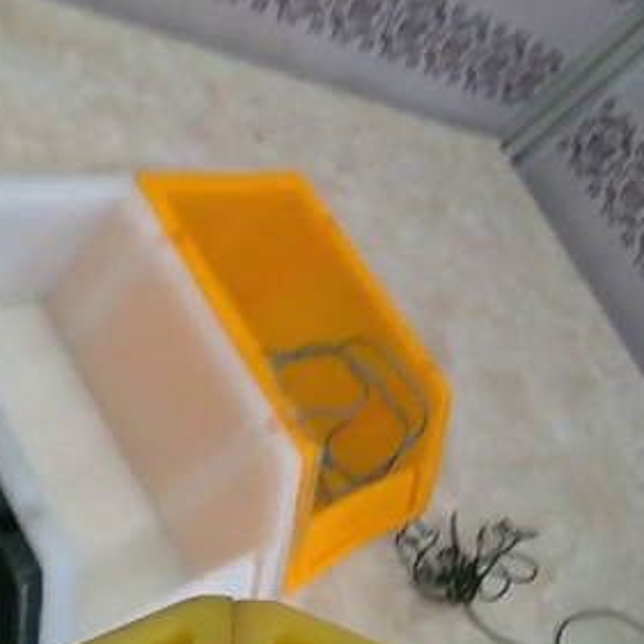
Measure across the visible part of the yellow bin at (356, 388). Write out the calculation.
Actual size ≈ 18.1 cm
Edge pixels: (253, 175), (384, 532)
Apparent size = √((384 - 253)² + (532 - 175)²) = 380 px
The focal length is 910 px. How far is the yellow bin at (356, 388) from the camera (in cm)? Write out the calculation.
Distance = focal length × actual size / apparent size = 910 × 18.1 / 380 = 43.3 cm
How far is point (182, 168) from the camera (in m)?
0.552
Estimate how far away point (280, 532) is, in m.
0.346
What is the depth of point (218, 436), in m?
0.355
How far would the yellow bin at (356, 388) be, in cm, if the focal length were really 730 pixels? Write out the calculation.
Distance = focal length × actual size / apparent size = 730 × 18.1 / 380 = 34.8 cm
